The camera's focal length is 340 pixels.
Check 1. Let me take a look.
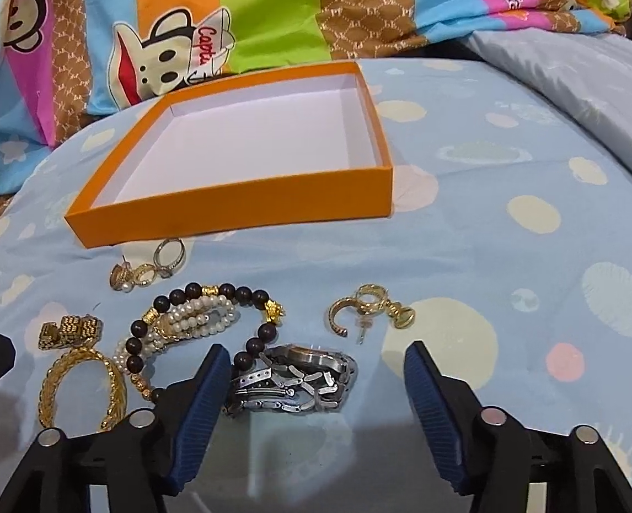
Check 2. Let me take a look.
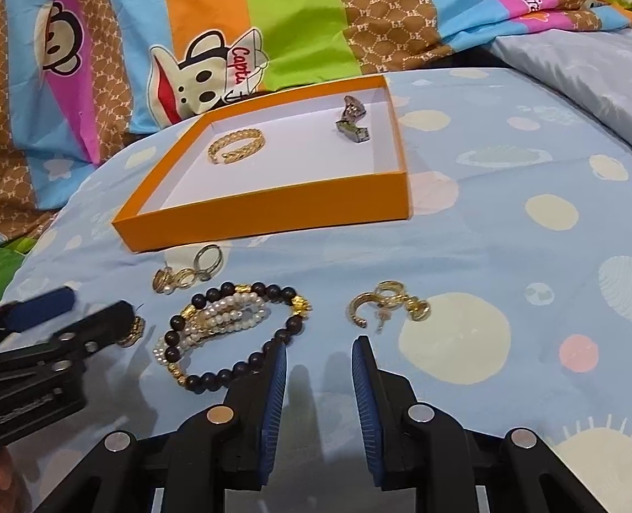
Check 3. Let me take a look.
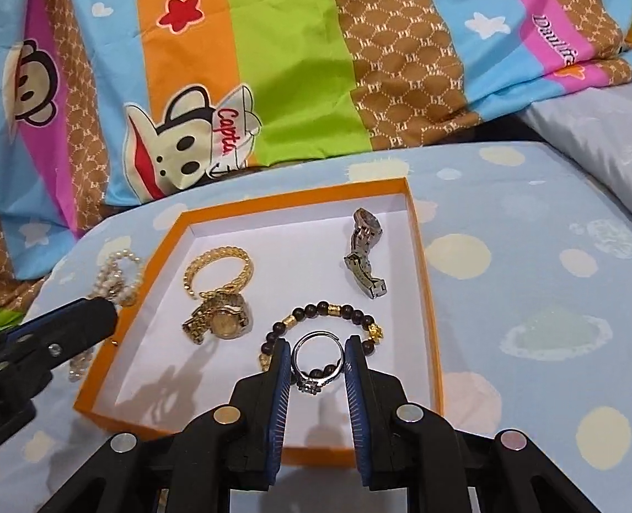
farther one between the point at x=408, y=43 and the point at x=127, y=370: the point at x=408, y=43
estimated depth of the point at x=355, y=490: 0.127 m
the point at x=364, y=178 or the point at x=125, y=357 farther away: the point at x=364, y=178
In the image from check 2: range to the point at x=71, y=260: 0.271 m
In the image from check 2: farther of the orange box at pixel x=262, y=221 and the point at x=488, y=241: the orange box at pixel x=262, y=221
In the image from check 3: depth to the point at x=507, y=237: 0.224 m
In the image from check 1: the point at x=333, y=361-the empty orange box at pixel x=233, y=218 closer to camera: the point at x=333, y=361
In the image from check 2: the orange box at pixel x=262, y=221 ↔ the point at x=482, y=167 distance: 0.153 m
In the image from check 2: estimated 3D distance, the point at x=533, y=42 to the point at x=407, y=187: 0.384 m
